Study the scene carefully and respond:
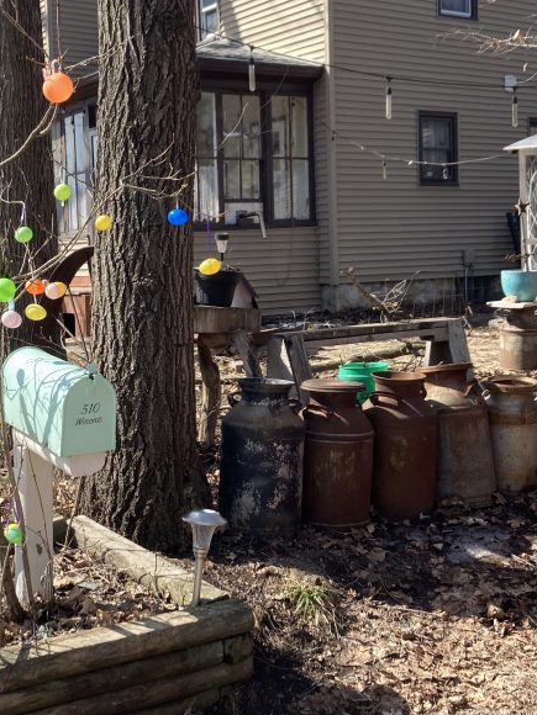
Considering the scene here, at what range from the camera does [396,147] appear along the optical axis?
1546cm

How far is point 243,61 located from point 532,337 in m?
6.48

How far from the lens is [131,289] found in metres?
4.58

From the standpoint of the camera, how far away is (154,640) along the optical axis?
3453mm

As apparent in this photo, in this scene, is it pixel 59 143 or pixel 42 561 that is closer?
pixel 42 561

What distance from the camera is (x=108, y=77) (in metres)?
4.61

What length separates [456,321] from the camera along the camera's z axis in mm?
8055

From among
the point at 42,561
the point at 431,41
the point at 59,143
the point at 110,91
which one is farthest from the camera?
the point at 431,41

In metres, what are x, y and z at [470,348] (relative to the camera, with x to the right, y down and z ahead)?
(2.14, -0.10, 10.75)

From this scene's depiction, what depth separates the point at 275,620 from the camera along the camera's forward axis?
4238 mm

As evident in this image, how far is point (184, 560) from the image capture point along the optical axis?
452cm

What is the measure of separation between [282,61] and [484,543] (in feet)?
34.8

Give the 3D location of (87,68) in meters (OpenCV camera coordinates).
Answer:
(-2.73, -4.36, 14.68)

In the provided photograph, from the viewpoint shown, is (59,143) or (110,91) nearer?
(110,91)

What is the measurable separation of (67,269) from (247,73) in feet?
28.5

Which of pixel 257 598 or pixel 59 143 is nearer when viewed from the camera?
pixel 257 598

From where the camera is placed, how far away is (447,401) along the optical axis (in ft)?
18.9

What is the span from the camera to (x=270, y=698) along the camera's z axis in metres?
3.79

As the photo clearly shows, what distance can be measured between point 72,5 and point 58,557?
14.8 metres

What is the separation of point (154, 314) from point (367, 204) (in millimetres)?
10987

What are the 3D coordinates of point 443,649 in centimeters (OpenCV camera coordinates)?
(72, 121, 424)

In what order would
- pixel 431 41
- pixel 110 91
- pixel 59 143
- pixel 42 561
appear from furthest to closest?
pixel 431 41
pixel 59 143
pixel 110 91
pixel 42 561

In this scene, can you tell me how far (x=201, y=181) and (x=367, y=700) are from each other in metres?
11.0
